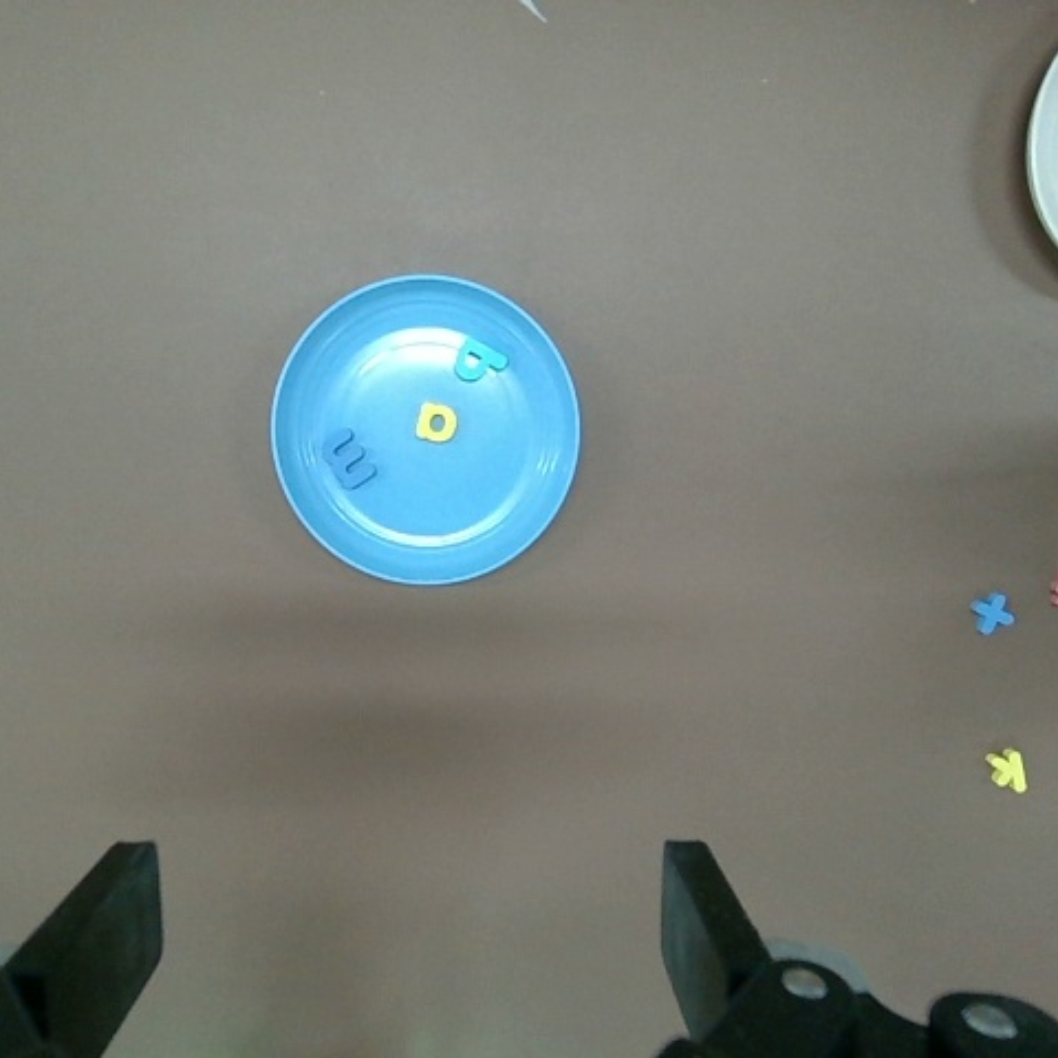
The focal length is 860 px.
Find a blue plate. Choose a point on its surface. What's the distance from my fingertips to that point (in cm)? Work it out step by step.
Where the fingertips would meet: at (414, 861), depth ~ 16.4 cm
Blue plate: at (417, 516), depth ~ 56.9 cm
Ahead = object depth - fingertip depth = 56.9 - 16.4 = 40.5 cm
Right of the fingertips ~ -2.3 cm
Down from the fingertips ~ -7.7 cm
Straight-line distance = sqrt(ahead**2 + right**2 + down**2) = sqrt(40.5**2 + (-2.3)**2 + (-7.7)**2) = 41.3 cm
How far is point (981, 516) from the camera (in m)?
0.59
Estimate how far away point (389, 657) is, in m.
0.59
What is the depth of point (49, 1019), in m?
0.11
